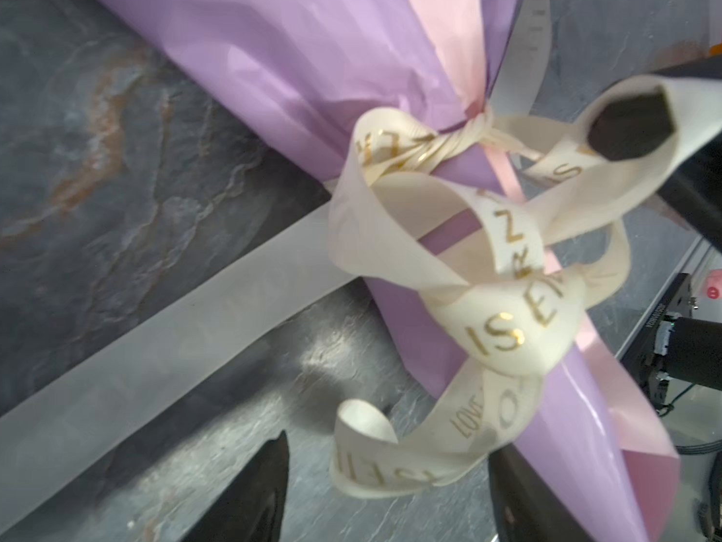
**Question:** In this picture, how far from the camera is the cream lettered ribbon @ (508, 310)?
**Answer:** 7.2 centimeters, roughly.

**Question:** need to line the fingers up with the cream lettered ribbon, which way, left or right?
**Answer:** That's right.

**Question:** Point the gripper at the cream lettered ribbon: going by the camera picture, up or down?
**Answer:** Up, in the image.

